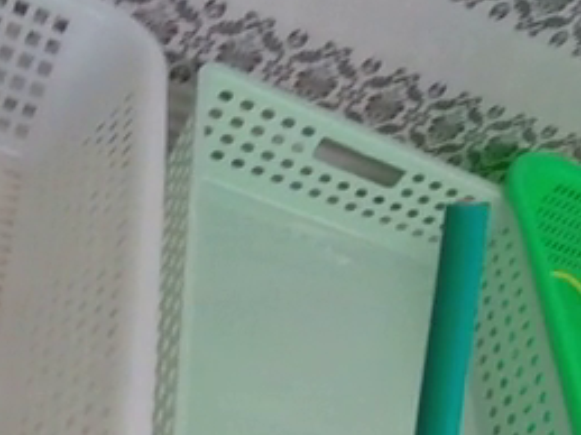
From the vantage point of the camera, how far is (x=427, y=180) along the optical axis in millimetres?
637

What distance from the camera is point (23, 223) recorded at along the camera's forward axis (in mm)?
519

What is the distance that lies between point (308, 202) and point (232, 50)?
0.377ft

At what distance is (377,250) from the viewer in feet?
2.180

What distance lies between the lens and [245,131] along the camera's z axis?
599mm

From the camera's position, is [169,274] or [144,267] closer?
[144,267]

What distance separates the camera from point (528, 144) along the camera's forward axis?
28.68 inches

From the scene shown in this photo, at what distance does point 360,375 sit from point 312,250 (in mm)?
104

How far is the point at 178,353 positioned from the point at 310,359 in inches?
6.79

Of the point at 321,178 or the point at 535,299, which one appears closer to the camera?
the point at 535,299

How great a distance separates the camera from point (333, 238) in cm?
64.7

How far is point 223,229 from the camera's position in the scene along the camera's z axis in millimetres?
597

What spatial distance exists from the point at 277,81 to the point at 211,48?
5.3 cm

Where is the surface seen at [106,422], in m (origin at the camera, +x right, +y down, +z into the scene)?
(-0.073, 0.082, 0.357)

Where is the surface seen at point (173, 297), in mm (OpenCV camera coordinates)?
(-54, 38, 426)

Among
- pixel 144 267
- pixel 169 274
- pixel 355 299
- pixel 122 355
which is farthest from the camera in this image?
pixel 355 299

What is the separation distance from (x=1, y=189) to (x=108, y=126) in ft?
0.248

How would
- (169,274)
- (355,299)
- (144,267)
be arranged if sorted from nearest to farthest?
1. (144,267)
2. (169,274)
3. (355,299)

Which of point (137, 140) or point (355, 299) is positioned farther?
point (355, 299)

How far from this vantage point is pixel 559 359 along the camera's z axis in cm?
53.6

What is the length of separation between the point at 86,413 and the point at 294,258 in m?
0.261

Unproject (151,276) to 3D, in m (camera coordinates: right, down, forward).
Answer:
(-0.060, 0.027, 0.401)

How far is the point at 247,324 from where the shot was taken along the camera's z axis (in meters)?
0.554
